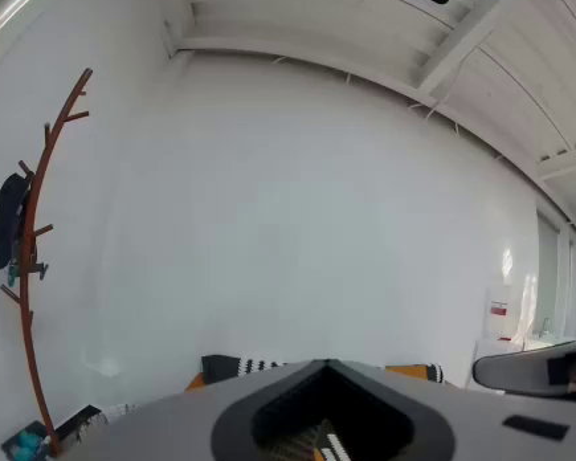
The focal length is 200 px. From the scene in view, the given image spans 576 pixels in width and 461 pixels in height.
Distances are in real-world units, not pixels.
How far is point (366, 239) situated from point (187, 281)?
3.273 feet

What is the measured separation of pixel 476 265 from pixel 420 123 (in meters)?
1.21

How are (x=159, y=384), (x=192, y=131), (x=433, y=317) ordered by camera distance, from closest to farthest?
1. (x=159, y=384)
2. (x=433, y=317)
3. (x=192, y=131)

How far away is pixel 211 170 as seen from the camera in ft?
3.68

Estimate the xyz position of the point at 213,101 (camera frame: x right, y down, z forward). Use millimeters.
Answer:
(-501, -856, 1237)

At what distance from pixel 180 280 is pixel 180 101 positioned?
1159 mm

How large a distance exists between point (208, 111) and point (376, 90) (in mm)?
1248

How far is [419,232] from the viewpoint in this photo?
1.12 meters

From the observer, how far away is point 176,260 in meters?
1.00

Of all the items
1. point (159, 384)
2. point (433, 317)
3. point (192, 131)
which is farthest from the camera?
point (192, 131)

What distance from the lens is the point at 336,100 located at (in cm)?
131.5

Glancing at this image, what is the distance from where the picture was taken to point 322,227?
1.09 meters

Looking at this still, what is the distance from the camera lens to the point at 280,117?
123.6cm

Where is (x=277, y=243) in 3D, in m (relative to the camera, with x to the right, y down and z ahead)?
(-0.057, 0.065, 1.054)

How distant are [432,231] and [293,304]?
102.4 cm

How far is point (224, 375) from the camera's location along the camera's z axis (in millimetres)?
811

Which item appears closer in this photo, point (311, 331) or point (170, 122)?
point (311, 331)

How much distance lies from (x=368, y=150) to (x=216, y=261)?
114.3 cm

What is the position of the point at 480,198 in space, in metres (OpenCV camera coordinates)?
(1.580, -0.351, 1.241)

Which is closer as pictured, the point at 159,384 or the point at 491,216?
the point at 159,384

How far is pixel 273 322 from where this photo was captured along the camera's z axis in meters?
0.96

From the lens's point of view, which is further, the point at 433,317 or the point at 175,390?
the point at 433,317

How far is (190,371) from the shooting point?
86.1 centimetres
